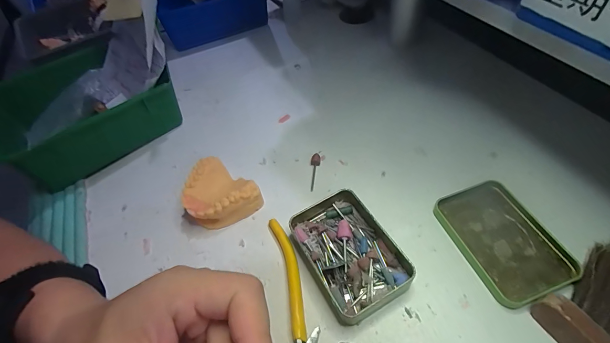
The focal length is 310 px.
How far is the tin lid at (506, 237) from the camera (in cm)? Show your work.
Edges: (466, 188), (546, 295)
Real span ≈ 11.1 cm
Span in pixels = sqrt((546 - 466)^2 + (295 - 188)^2) = 134 px
Depth = focal length * real span / span in pixels = 310 * 11.1 / 134 = 25.7 cm
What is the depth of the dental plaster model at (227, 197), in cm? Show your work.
Edges: (192, 167), (258, 210)
Real span ≈ 7.5 cm
Span in pixels = sqrt((258 - 192)^2 + (210 - 167)^2) = 79 px
Depth = focal length * real span / span in pixels = 310 * 7.5 / 79 = 29.4 cm
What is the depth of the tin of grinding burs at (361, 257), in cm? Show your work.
Edges: (320, 201), (383, 306)
Real span ≈ 10.2 cm
Span in pixels = sqrt((383 - 320)^2 + (306 - 201)^2) = 122 px
Depth = focal length * real span / span in pixels = 310 * 10.2 / 122 = 25.9 cm
